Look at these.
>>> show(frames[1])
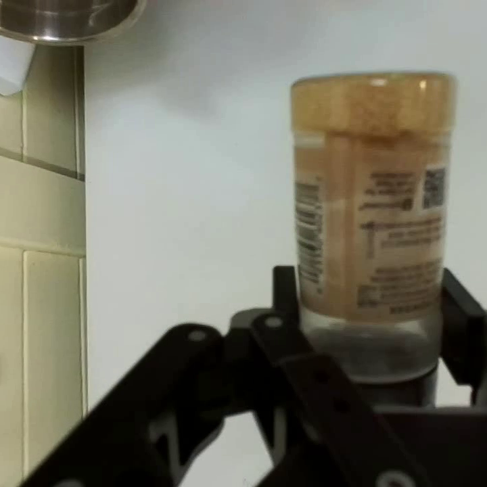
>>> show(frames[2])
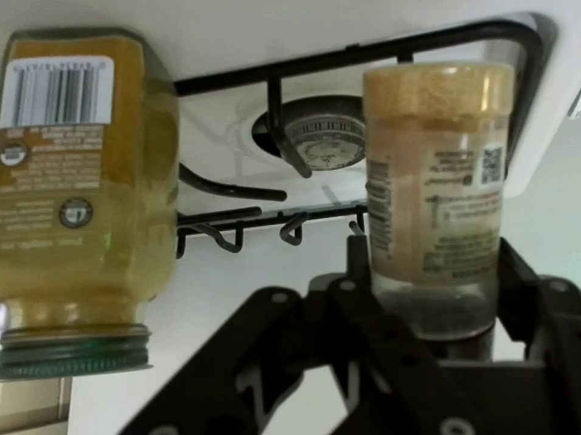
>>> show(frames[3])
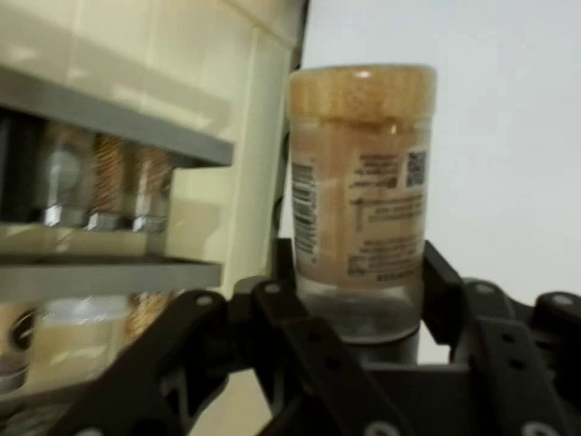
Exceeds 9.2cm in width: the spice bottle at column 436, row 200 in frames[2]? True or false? False.
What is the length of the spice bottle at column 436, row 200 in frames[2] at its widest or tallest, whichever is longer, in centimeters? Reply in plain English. Roughly 7.8cm.
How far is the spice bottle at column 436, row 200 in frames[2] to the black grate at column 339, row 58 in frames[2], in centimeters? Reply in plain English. ~8.6cm
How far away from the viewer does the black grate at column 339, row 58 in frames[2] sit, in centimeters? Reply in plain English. Its depth is about 17.8cm.
